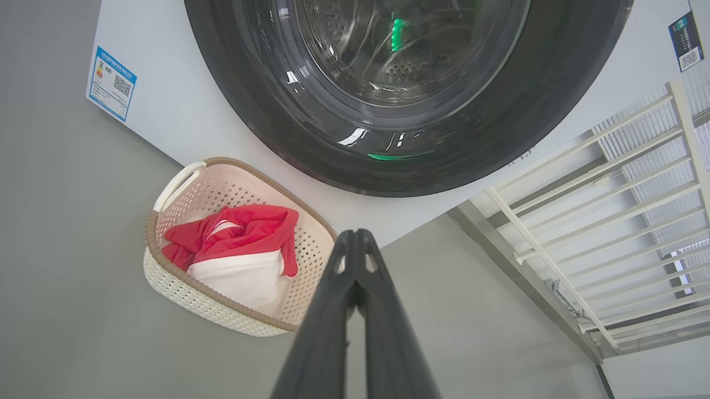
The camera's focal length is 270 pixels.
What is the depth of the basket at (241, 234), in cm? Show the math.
Real span ≈ 26.2 cm
Opposite edges: (201, 315), (270, 178)
Apparent span = √((270 − 201)² + (315 − 178)²) = 153 px
Distance from the camera = focal length × real span / apparent span = 270 × 26.2 / 153 = 46.2 cm
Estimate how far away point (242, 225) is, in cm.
46.8
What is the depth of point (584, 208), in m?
1.569
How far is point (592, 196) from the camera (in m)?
1.522
